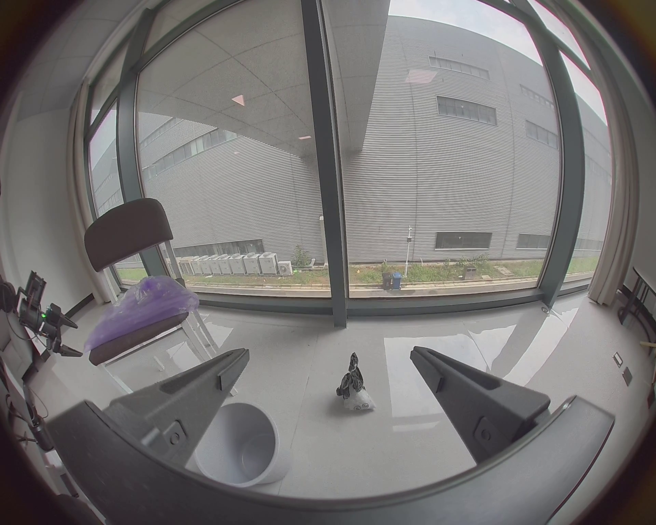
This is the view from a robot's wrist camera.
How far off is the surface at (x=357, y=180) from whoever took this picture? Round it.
About 73cm from the camera.
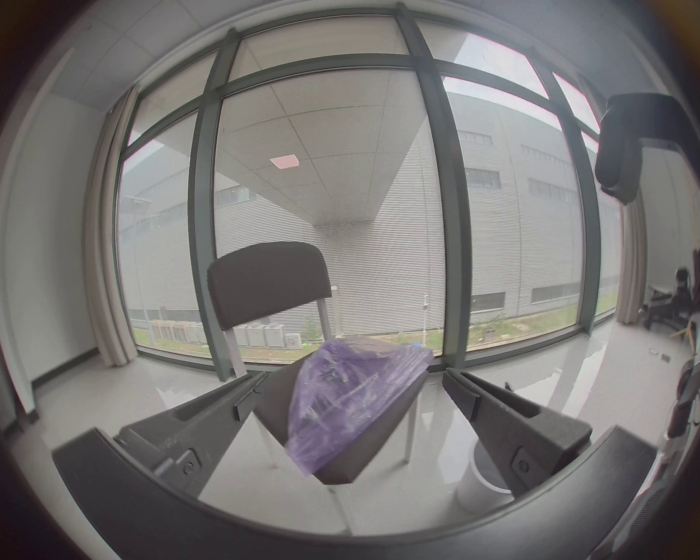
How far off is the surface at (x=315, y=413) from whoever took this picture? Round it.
About 30cm from the camera.
